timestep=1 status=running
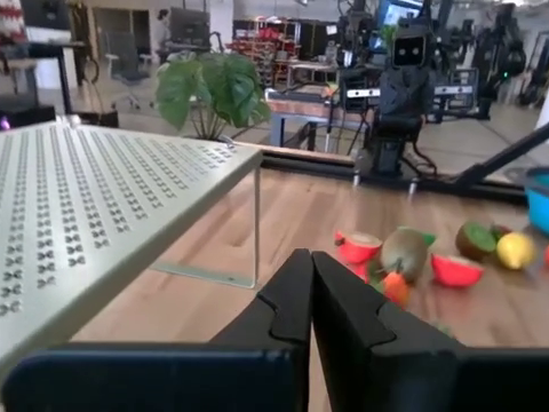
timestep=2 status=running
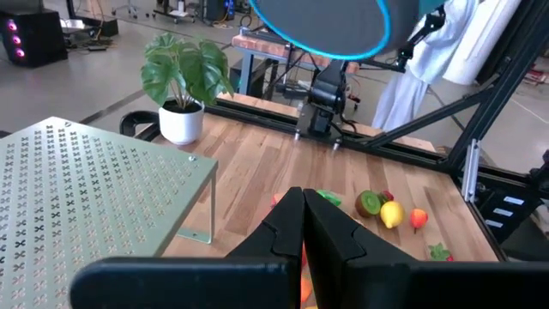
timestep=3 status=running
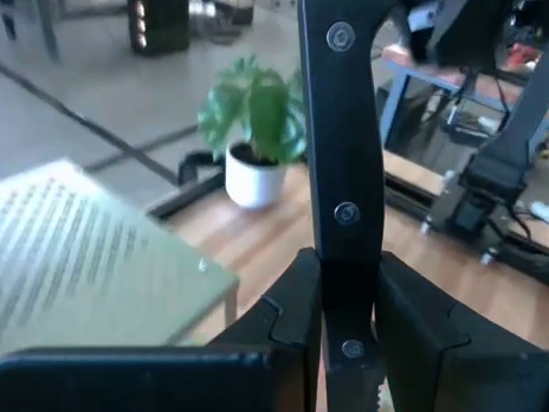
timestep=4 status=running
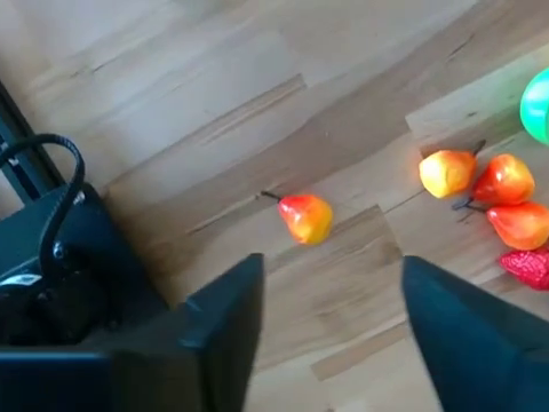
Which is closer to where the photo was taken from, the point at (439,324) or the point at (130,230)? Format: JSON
{"estimate": "point at (439,324)"}
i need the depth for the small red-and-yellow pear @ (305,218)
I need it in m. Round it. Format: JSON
{"estimate_m": 0.23}
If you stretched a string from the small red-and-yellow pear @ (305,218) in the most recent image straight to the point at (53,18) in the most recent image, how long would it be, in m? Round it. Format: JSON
{"estimate_m": 0.20}
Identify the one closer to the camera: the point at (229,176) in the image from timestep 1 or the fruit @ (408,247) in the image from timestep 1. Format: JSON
{"estimate": "point at (229,176) in the image from timestep 1"}
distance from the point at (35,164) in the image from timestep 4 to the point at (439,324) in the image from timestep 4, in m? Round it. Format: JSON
{"estimate_m": 0.26}
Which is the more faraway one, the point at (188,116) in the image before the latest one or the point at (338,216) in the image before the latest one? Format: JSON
{"estimate": "point at (188,116) in the image before the latest one"}
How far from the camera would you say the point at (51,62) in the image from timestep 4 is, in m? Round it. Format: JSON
{"estimate_m": 0.24}
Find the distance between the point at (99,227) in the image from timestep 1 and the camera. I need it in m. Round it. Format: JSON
{"estimate_m": 0.19}
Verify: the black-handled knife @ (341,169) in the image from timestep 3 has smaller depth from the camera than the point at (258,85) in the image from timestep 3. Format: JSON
{"estimate": true}
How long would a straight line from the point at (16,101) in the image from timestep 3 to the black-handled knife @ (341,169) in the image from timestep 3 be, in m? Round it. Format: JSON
{"estimate_m": 3.39}
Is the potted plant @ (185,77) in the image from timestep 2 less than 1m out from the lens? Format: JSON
{"estimate": true}
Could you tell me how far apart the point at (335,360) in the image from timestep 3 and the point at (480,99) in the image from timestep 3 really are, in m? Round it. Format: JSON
{"estimate_m": 1.68}
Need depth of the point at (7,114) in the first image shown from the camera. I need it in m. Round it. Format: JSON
{"estimate_m": 3.64}
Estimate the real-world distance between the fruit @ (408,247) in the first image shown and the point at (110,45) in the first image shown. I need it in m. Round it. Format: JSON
{"estimate_m": 5.26}
